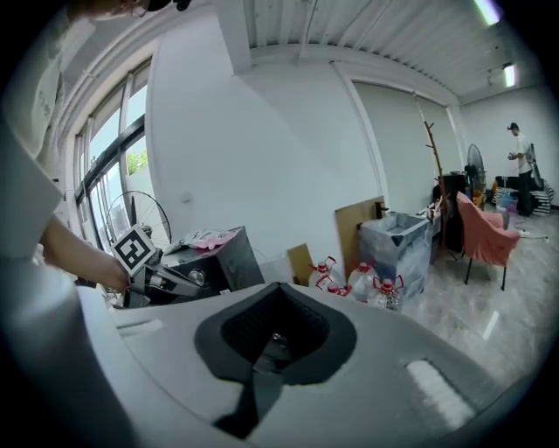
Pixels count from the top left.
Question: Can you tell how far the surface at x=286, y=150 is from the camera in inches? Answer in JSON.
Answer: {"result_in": 42.4}

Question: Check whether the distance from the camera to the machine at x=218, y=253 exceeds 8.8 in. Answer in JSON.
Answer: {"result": true}

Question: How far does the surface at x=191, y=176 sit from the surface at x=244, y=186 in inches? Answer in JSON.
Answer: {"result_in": 20.7}

